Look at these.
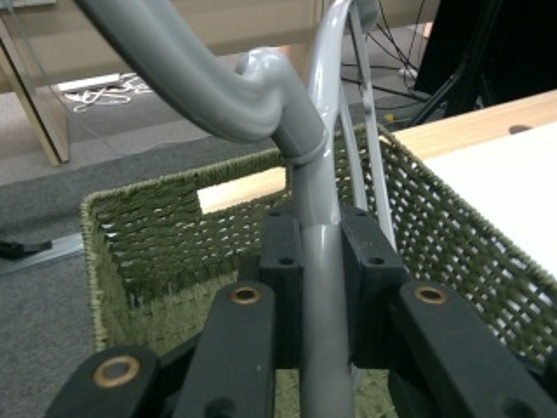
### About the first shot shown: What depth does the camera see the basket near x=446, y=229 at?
The basket near x=446, y=229 sits about 29.2cm away.

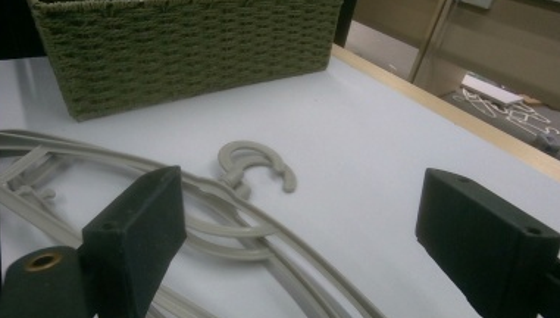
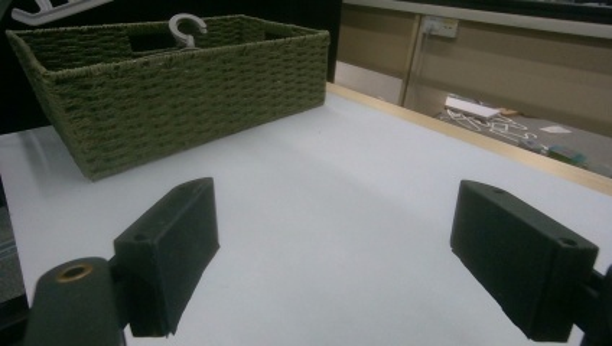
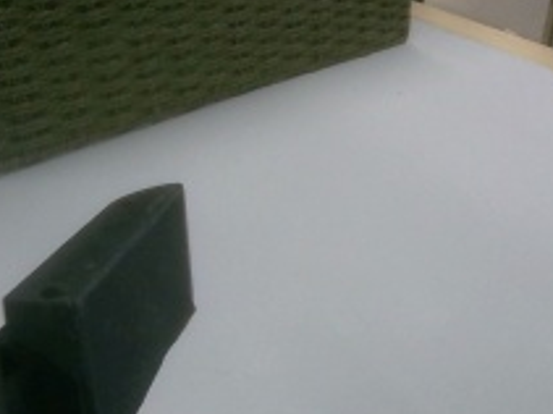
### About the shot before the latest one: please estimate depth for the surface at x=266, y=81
The depth is 45.5cm.

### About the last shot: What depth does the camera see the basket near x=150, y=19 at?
That's 38.3cm.

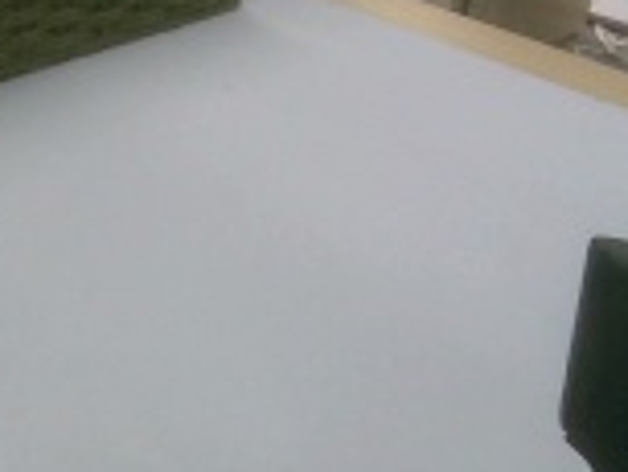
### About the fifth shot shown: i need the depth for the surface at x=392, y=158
Roughly 41.9cm.

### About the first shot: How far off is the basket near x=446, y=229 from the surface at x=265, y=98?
26.0cm

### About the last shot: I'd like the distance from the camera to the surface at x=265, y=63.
It's roughly 49.0cm from the lens.

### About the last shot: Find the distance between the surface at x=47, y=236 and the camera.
It's roughly 33.7cm from the lens.

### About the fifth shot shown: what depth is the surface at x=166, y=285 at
That's 32.4cm.

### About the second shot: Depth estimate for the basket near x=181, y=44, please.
It's 36.4cm away.

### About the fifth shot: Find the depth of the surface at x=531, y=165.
42.8cm, roughly.

